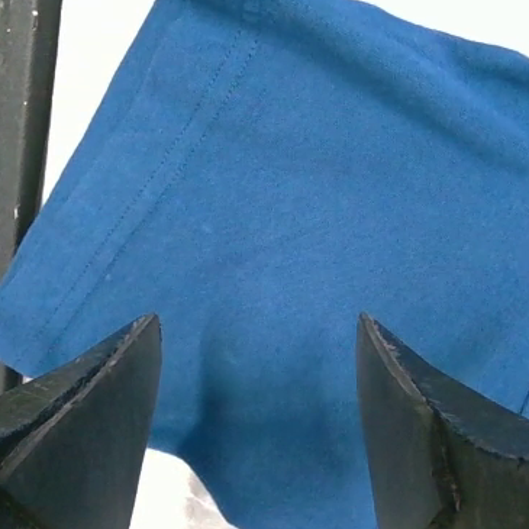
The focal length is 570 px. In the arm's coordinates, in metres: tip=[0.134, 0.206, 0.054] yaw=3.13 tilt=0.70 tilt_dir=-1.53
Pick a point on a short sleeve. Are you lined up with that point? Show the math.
Short sleeve: at (278, 176)
Spot straight below the gripper: (266, 291)
Error right in the image ≈ 0.004 m
Error up in the image ≈ 0.038 m
Image right, in the arm's axes = (cos(yaw), sin(yaw)) = (cos(3.13), sin(3.13)) = (-1.000, 0.012)
Image up, in the arm's axes = (-sin(yaw), cos(yaw)) = (-0.012, -1.000)
Move = error right × image right + error up × image up = 0.004 × (-1.000, 0.012) + 0.038 × (-0.012, -1.000) = (-0.004, -0.038) m
Target = tip + move = (0.134, 0.206) + (-0.004, -0.038) = (0.130, 0.168) m
Length of the move = √((-0.004)² + (-0.038)²) = 0.038 m
Lined up (within 0.02 m)? 0.038 ≥ 0.02, so no
